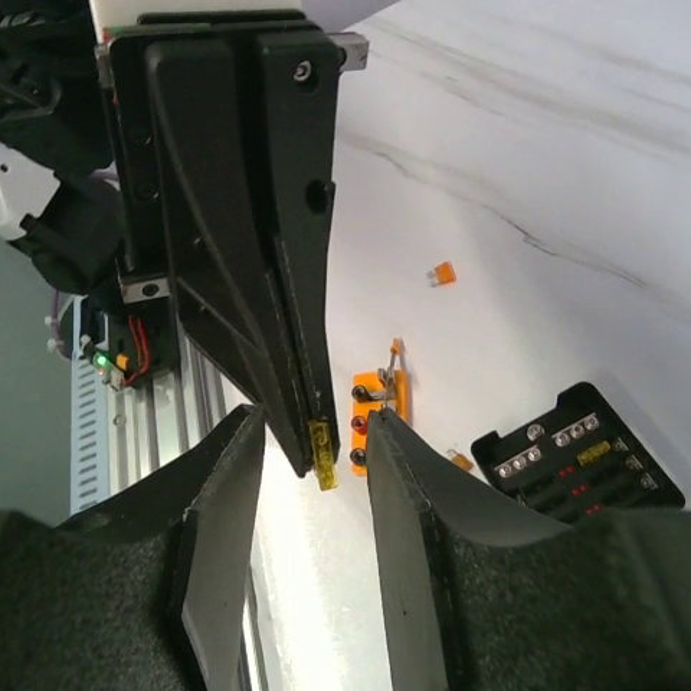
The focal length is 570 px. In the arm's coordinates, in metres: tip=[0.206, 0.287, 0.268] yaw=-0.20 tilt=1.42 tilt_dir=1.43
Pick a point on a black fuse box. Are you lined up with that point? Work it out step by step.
Black fuse box: at (572, 464)
Going straight down, the gripper lands at: (328, 443)
Offset right in the image ≈ 0.083 m
Offset up in the image ≈ 0.050 m (measured parallel to the ground, though from here the point appears below the landing spot)
Image right, in the arm's axes = (cos(yaw), sin(yaw)) = (cos(-0.20), sin(-0.20)) = (0.980, -0.199)
Image up, in the arm's axes = (-sin(yaw), cos(yaw)) = (0.199, 0.980)
Move = offset right * image right + offset up * image up = 0.083 * (0.980, -0.199) + 0.050 * (0.199, 0.980) = (0.091, 0.032) m
Goal = tip + move = (0.206, 0.287) + (0.091, 0.032) = (0.297, 0.319) m
Distance to move = sqrt(0.091^2 + 0.032^2) = 0.096 m
Lined up (within 0.02 m)? 0.096 >= 0.02, so no
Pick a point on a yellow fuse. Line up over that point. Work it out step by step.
Yellow fuse: at (318, 431)
Going straight down, the gripper lands at: (328, 443)
Offset right in the image ≈ -0.003 m
Offset up in the image ≈ 0.004 m
Image right, in the arm's axes = (cos(yaw), sin(yaw)) = (cos(-0.20), sin(-0.20)) = (0.980, -0.199)
Image up, in the arm's axes = (-sin(yaw), cos(yaw)) = (0.199, 0.980)
Move = offset right * image right + offset up * image up = -0.003 * (0.980, -0.199) + 0.004 * (0.199, 0.980) = (-0.002, 0.005) m
Goal = tip + move = (0.206, 0.287) + (-0.002, 0.005) = (0.204, 0.292) m
Distance to move = sqrt((-0.002)^2 + 0.005^2) = 0.005 m
Lined up before the move (within 0.02 m)? 0.005 < 0.02, so yes
